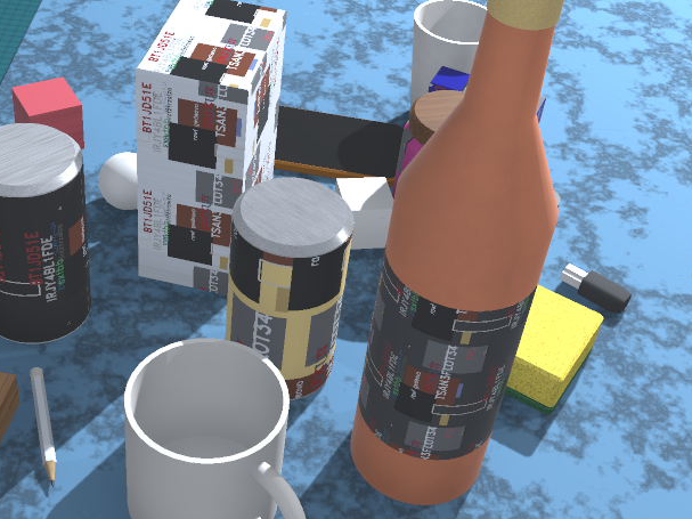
> Ranking the can @ (29, 230) and the ball @ (120, 180) by distance from the camera, which comes out farther?
ball
> What distance is the plug @ (597, 289) from the camera at? Measure in centimeters. Leave out the unit.
74.3
> Does pixel (470, 40) appear deeper in the image than pixel (584, 501)?
Yes
> whats closer to the camera pixel (293, 481) or the cube @ (50, 107)
pixel (293, 481)
> What's the distance to pixel (33, 209) from the camera position? Measure in centimeters. Leave out the unit.
59.5
